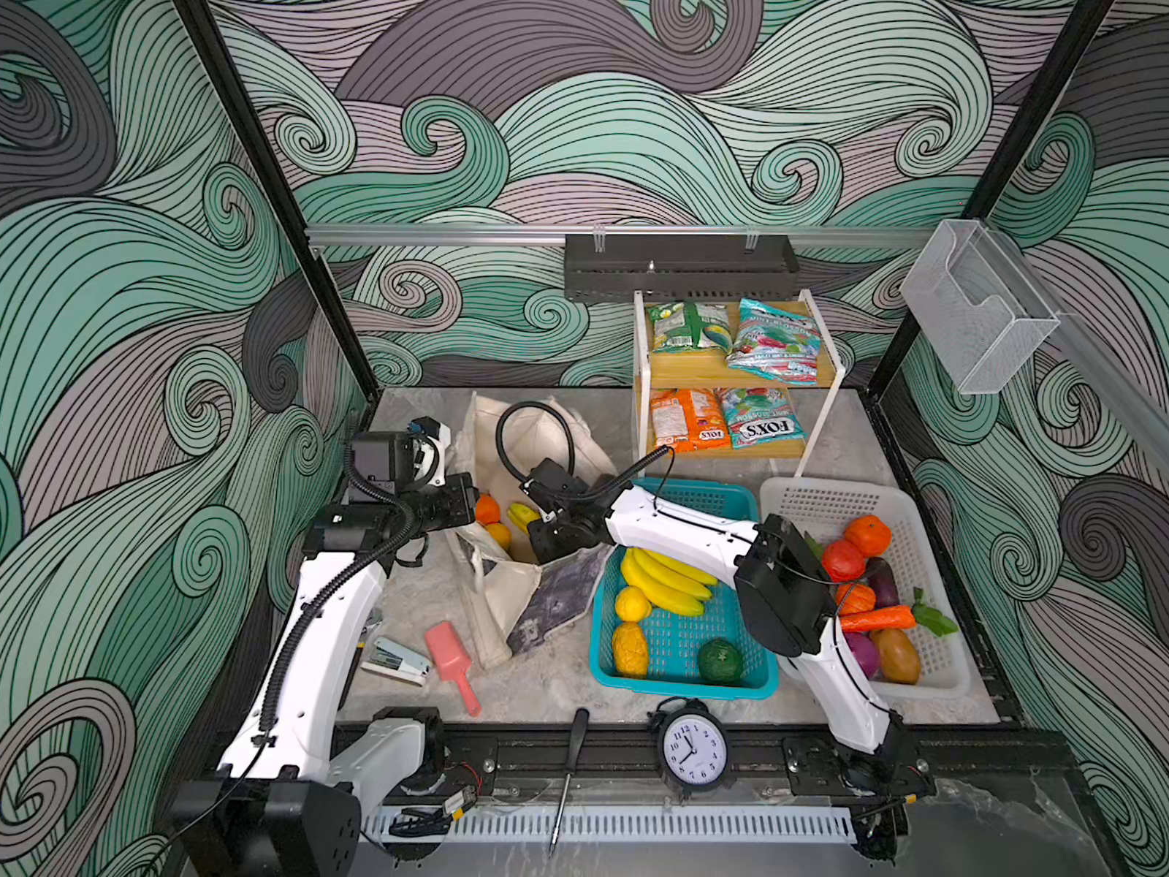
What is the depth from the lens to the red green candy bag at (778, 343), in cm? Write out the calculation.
Physical size ≈ 11.7 cm
Edge pixels: (738, 334), (817, 352)
Apparent size = sqrt((817 - 738)^2 + (352 - 334)^2) = 81 px
Focal length ≈ 530 px
Distance = focal length * physical size / apparent size = 530 * 11.7 / 81 = 76.6 cm
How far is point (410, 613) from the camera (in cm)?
89.9
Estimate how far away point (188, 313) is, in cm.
72.4
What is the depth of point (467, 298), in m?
1.098
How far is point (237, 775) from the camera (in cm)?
37.6
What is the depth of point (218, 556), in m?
0.789
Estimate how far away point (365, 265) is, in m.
1.036
